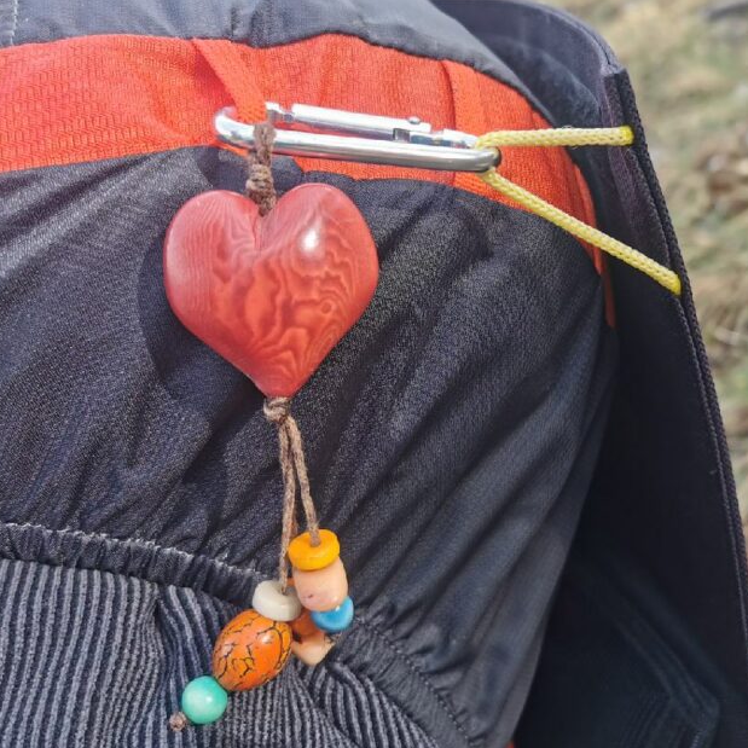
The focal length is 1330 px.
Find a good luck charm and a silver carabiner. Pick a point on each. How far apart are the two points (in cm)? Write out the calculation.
Good luck charm: at (277, 344), depth ≈ 26.6 cm
Silver carabiner: at (363, 138), depth ≈ 29.2 cm
Offset across the image ≈ 4.8 cm
Depth offset = 29.2 − 26.6 = 2.6 cm
Total distance = √(offset across the image² + depth offset²) = √(4.8² + 2.6²) = 5.5 cm
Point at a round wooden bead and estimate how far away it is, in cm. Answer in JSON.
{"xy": [251, 651], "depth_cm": 26.7}
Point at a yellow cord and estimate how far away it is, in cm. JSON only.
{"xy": [554, 210], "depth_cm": 31.3}
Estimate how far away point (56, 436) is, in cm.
26.5
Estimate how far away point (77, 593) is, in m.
0.264
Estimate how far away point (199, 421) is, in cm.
27.2
